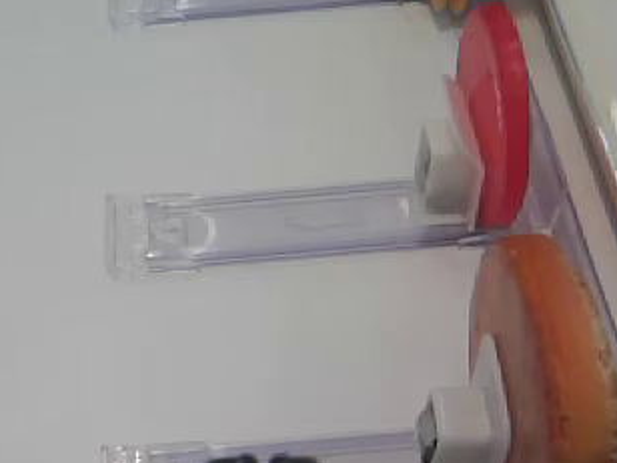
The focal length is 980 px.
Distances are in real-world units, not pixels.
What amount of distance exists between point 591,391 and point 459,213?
142 mm

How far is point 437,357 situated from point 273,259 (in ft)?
0.260

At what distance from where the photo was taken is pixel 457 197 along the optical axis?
382 millimetres

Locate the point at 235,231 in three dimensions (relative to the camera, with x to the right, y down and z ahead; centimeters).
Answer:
(-3.1, 0.0, 41.0)

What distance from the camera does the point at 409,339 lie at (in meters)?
0.375

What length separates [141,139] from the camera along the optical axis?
0.446m

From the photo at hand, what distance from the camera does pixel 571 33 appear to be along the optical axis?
1.504 feet

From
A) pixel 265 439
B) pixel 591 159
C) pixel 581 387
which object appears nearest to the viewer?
pixel 581 387

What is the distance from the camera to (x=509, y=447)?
290 millimetres

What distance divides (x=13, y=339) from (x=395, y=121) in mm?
193

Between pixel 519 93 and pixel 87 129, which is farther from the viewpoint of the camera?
pixel 87 129

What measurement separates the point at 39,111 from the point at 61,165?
0.038 metres

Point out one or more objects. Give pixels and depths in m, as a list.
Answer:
- racked bun (551,399): 0.255 m

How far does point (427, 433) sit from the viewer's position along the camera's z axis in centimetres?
30.0

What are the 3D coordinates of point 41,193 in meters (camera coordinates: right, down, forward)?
(-0.118, -0.017, 0.429)

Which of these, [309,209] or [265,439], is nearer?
[265,439]

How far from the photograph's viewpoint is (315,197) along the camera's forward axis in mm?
419

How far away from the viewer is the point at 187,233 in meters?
0.411
